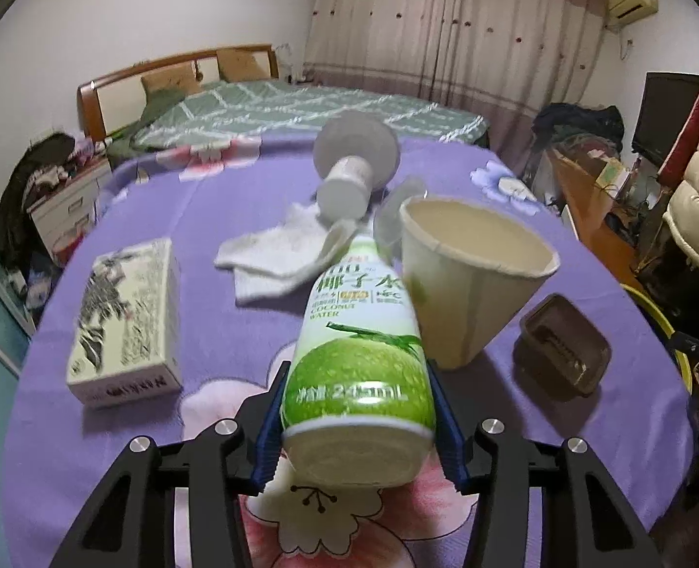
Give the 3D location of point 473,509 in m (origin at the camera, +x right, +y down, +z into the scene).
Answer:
(0.062, 0.112, 0.110)

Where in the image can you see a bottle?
[357,360]

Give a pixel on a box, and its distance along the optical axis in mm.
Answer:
(128, 316), 144 mm

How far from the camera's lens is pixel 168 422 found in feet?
0.43

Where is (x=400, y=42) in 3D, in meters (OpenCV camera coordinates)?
(0.500, -2.427, 2.256)

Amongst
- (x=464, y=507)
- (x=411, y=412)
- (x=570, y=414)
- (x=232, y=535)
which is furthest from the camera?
(x=570, y=414)

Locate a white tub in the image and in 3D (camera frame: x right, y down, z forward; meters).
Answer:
[352, 165], at (0.002, -0.114, 0.274)

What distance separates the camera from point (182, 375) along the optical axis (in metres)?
0.15

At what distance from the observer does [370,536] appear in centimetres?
10.1

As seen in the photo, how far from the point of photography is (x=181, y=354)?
165 mm

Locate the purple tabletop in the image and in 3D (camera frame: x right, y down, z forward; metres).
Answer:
(210, 326), at (-0.092, 0.028, 0.183)

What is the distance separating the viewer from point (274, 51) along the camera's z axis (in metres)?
2.27

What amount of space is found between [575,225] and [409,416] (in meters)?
1.05

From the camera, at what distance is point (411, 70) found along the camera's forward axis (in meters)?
2.41

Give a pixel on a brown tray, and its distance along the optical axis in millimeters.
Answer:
(562,345), 181 millimeters

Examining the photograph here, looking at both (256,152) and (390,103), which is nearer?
(256,152)

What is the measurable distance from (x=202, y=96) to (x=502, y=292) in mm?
2210

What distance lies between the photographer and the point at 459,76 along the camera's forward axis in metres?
2.24

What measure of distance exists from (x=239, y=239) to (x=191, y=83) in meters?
2.24

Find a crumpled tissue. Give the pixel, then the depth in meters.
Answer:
(279, 258), 0.226 meters

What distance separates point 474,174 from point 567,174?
4.368 ft

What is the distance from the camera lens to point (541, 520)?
98 mm

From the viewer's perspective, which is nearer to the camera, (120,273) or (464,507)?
(464,507)
